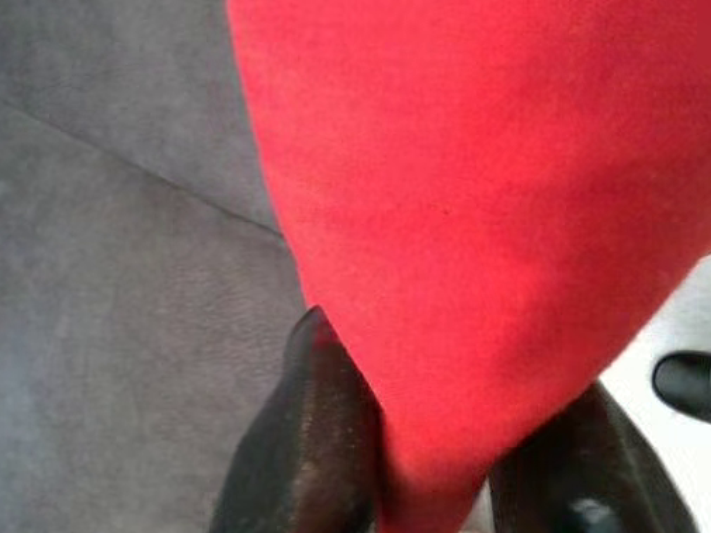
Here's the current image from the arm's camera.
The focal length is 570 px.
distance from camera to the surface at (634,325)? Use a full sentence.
The surface at (634,325) appears at a camera distance of 5.9 cm.
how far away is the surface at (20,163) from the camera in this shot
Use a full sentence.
Seen from the camera, the surface at (20,163) lies at a depth of 41.3 cm.
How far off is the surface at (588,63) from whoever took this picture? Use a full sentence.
The distance between the lens and the surface at (588,63) is 5.2 cm.
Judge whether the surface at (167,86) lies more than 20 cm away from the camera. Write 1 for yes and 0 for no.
1
